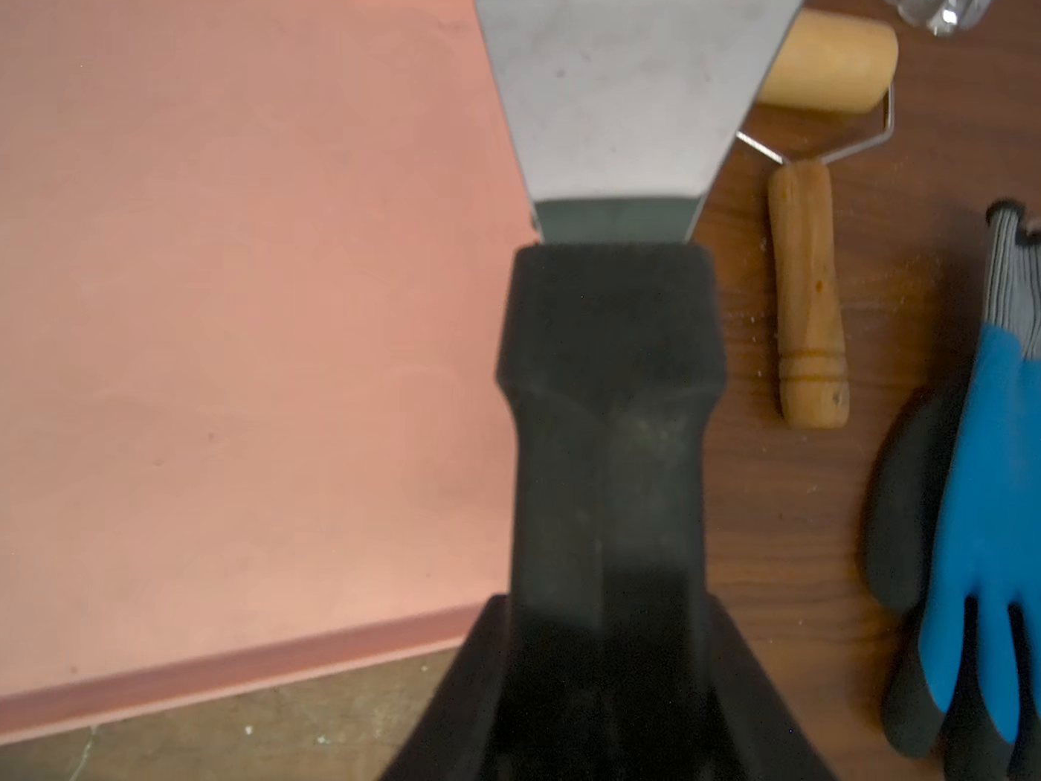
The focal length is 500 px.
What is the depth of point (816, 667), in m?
0.230
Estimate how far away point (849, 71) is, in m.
0.269
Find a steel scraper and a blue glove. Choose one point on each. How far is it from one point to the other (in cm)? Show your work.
Steel scraper: at (633, 83), depth ≈ 6.1 cm
Blue glove: at (1001, 507), depth ≈ 24.9 cm
Offset in the image plane ≈ 23.0 cm
Depth offset = 24.9 - 6.1 = 18.8 cm
Straight-line distance = sqrt(offset in the image plane^2 + depth offset^2) = sqrt(23.0^2 + 18.8^2) = 29.7 cm
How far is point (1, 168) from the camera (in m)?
0.196
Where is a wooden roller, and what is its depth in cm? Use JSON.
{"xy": [807, 291], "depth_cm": 24.5}
